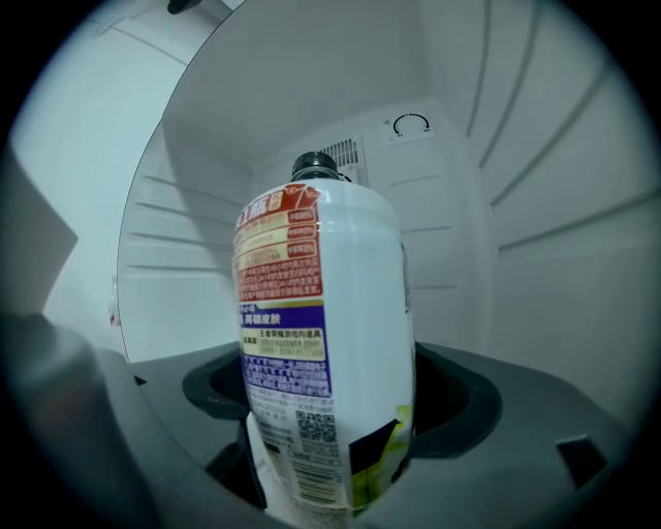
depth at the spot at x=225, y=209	23.4 centimetres
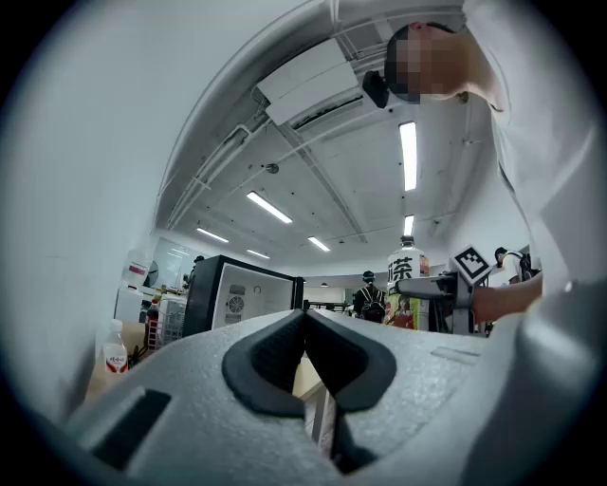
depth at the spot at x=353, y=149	225.2 centimetres
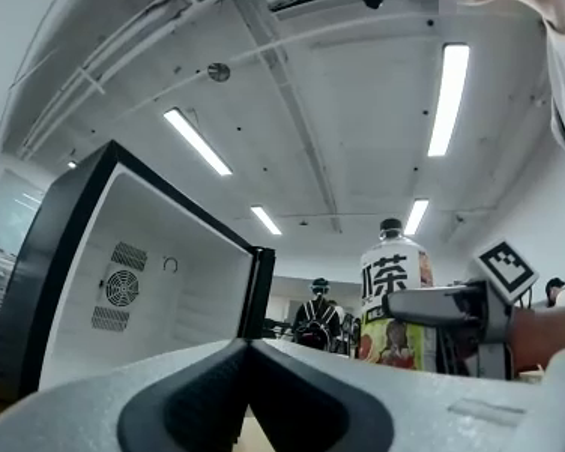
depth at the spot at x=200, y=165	414.0 centimetres
